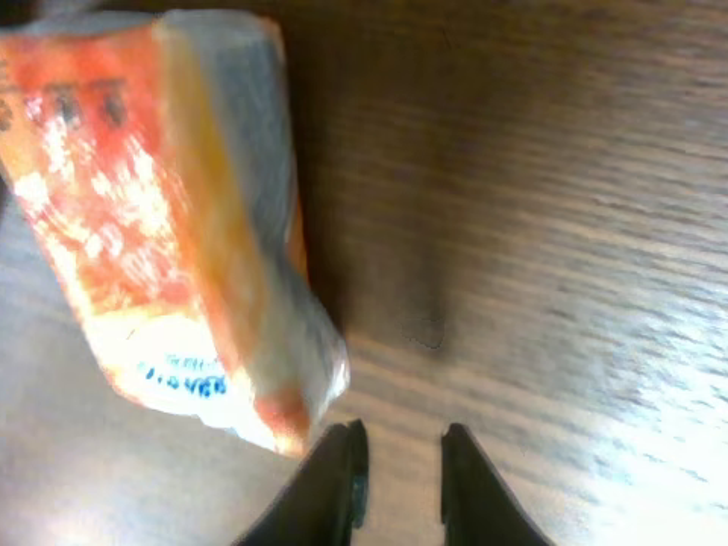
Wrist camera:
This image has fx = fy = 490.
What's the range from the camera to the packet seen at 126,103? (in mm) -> 60 millimetres
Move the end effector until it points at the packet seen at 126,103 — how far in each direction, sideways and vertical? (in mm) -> left: 32 millimetres, up: 65 millimetres
